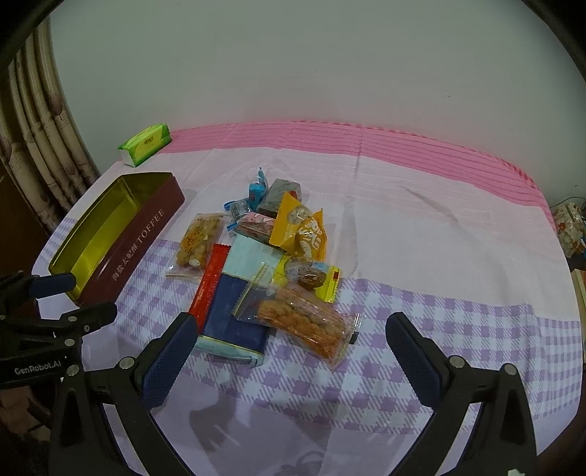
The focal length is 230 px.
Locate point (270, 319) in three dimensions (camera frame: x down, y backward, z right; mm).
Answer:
(55, -167, -17)

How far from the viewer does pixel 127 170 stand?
455 mm

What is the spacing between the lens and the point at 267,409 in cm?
14.6

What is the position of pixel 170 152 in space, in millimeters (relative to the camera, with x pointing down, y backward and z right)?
(-240, -467, -306)

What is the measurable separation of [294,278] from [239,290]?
0.162ft

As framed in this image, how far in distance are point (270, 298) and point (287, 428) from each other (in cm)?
11.0

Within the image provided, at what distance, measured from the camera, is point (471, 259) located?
21.1 cm

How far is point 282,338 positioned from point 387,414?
11.3 cm

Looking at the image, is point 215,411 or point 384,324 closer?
point 215,411

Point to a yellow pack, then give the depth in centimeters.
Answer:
[300, 230], 21.7 centimeters

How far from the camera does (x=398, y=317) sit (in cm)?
9.2

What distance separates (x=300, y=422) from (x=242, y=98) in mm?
614

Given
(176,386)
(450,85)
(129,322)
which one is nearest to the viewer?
(176,386)

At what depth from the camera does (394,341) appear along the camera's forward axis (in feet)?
0.298

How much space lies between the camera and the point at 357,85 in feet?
1.230

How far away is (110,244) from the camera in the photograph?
0.279m

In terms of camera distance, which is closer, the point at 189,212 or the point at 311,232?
the point at 311,232

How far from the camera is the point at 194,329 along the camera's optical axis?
9.7cm
